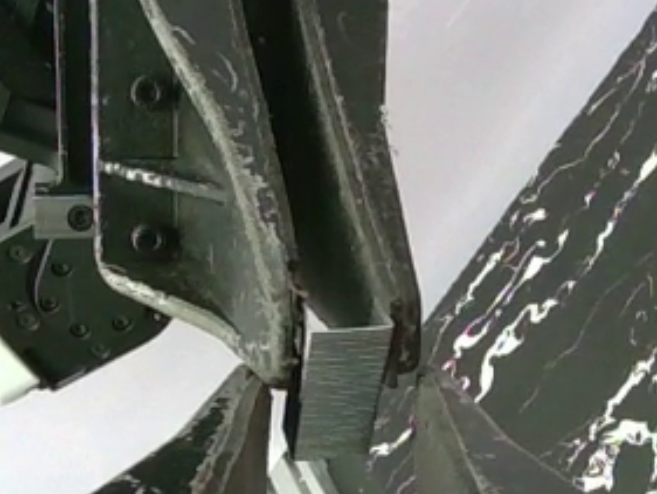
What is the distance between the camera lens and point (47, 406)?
724 mm

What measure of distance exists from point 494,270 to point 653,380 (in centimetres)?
19.6

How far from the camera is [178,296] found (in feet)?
0.555

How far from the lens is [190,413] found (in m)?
0.759

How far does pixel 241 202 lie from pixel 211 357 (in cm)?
61.8

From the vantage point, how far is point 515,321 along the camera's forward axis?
644 mm

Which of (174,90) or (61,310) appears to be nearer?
(174,90)

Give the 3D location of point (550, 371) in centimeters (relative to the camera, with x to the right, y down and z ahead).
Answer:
(14.5, 8.1, 59.0)

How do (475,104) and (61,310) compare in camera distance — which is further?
(475,104)

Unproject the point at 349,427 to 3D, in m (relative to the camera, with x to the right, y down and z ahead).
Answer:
(0.003, 0.027, 0.138)

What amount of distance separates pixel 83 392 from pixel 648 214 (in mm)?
446

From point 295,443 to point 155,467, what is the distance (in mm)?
41

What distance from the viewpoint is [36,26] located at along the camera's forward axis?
0.839 ft

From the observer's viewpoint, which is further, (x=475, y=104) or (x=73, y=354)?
(x=475, y=104)

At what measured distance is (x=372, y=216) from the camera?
5.58 inches

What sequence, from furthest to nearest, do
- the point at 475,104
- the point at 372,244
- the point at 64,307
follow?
the point at 475,104 → the point at 64,307 → the point at 372,244

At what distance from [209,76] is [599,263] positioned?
0.499m

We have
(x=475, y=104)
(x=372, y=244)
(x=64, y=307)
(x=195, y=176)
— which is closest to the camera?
(x=372, y=244)

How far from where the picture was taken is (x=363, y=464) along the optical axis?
70.2cm

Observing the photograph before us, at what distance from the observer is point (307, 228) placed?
15.3 cm

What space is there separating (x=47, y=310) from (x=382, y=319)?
189 millimetres

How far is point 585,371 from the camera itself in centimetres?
56.5

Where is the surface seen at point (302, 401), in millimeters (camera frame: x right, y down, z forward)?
(-4, 23, 134)
